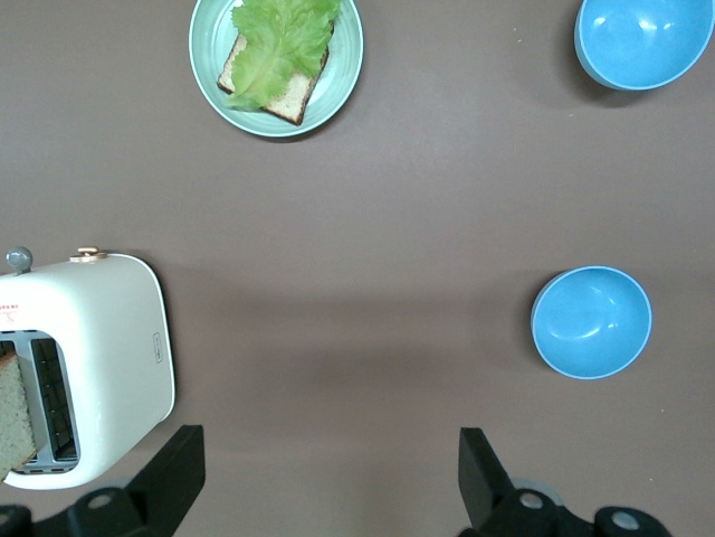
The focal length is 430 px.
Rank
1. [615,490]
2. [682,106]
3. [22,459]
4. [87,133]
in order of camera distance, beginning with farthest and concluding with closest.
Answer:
[615,490] > [87,133] > [682,106] > [22,459]

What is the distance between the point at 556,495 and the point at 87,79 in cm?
81.1

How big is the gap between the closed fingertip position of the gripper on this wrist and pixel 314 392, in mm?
430

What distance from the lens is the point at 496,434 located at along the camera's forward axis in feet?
1.90

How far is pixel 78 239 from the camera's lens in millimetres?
559

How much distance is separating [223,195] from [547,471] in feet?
1.85

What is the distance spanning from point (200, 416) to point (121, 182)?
32.7 cm

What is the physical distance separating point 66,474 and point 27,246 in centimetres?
30.7

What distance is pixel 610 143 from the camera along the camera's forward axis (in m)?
0.51

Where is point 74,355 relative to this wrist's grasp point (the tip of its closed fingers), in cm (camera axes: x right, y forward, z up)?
(-26.2, 24.3, -1.5)

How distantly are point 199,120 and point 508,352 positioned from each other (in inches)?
19.08

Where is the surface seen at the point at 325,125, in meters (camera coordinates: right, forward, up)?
(-0.042, 0.519, 0.177)

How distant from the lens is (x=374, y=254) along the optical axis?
544mm

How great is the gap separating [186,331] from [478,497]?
52.4 cm

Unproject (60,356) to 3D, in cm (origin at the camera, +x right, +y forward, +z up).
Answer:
(-28.8, 41.2, -7.9)

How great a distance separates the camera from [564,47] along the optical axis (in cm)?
49.1

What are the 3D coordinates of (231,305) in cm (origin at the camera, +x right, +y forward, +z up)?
(-16.9, 56.5, -4.3)

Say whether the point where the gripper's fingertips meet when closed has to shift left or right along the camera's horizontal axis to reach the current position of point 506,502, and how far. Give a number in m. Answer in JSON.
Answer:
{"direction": "right", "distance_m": 0.046}

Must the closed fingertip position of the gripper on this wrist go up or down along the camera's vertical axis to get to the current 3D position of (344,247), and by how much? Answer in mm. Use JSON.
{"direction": "up", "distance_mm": 94}

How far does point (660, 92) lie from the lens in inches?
19.46

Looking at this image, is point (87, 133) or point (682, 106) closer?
point (682, 106)

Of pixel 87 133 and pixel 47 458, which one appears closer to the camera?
pixel 47 458

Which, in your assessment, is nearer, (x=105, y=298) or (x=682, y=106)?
(x=105, y=298)

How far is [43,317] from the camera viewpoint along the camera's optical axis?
399 millimetres

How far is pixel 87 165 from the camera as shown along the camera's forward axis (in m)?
0.54

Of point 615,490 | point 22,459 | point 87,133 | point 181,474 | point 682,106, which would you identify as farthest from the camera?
point 615,490

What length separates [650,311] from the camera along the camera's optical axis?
0.54 metres
